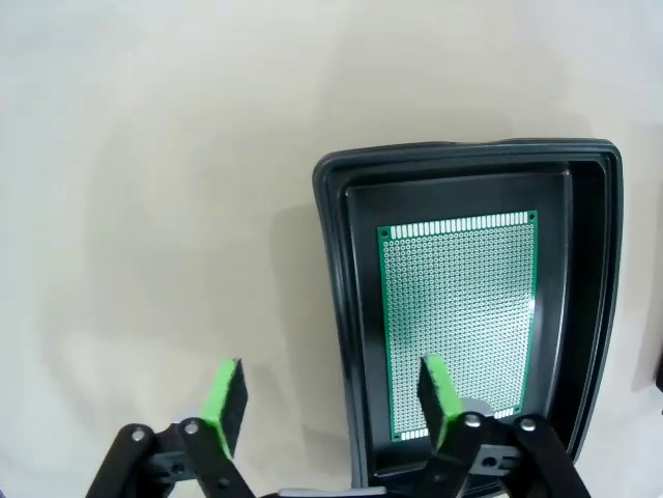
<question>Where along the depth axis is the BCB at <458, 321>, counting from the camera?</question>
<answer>Approximately 0.175 m</answer>
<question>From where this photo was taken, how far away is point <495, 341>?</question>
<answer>Approximately 0.179 m</answer>
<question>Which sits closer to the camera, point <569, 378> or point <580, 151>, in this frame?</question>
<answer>Point <580, 151></answer>
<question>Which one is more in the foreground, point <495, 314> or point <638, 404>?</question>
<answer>Point <495, 314></answer>
